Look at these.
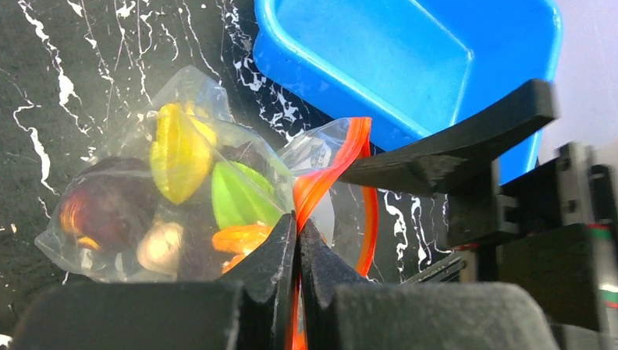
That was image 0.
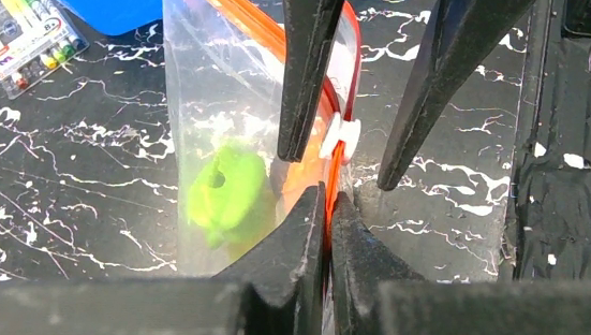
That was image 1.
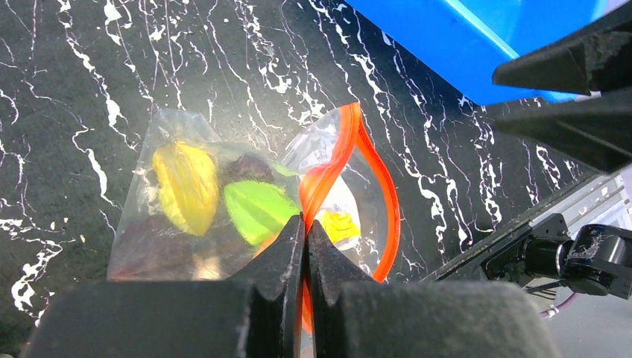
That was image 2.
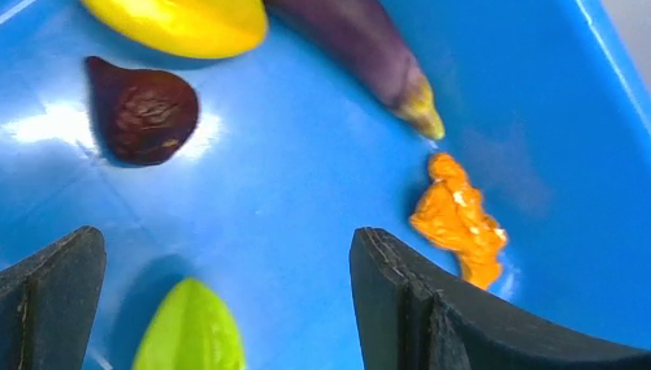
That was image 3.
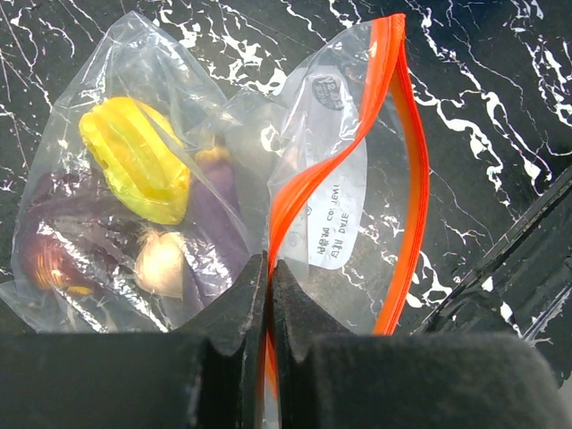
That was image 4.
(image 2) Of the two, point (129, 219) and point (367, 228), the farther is point (367, 228).
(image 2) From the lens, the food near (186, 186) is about 336mm away.
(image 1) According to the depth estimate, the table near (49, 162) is 481mm from the camera.
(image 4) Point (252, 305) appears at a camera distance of 95mm.
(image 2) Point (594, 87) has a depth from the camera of 229mm.
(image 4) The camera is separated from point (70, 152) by 286mm.
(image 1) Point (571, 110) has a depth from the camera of 395mm.
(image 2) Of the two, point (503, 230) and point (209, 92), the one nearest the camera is point (209, 92).
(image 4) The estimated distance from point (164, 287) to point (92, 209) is 79mm.
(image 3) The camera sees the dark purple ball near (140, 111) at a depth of 244mm.
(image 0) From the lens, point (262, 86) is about 403mm away.
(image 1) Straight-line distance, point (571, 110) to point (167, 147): 378mm.
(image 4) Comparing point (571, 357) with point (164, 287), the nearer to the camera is point (164, 287).
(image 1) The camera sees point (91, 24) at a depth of 497mm.
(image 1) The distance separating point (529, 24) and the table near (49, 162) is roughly 497mm.
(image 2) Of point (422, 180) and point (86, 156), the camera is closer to point (86, 156).
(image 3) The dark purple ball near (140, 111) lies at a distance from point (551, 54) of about 193mm.
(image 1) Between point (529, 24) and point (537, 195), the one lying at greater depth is point (529, 24).
